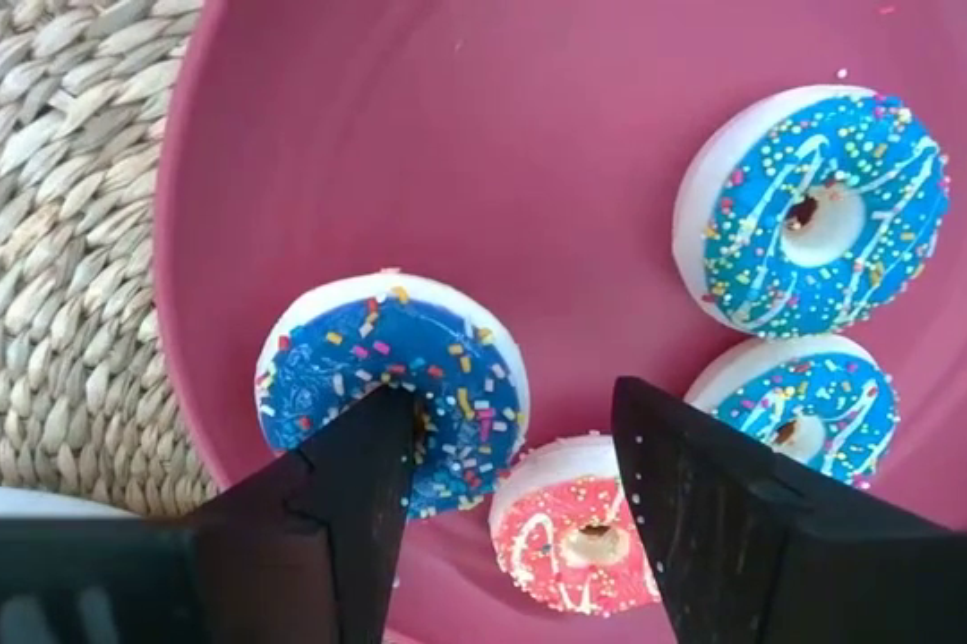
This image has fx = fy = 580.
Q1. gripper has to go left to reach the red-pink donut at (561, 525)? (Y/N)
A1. N

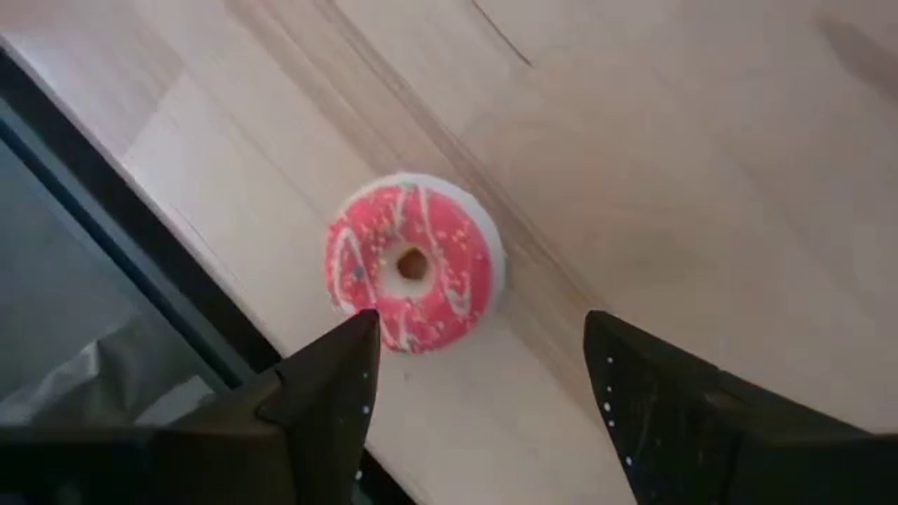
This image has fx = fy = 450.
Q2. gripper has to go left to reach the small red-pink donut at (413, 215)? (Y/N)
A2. Y

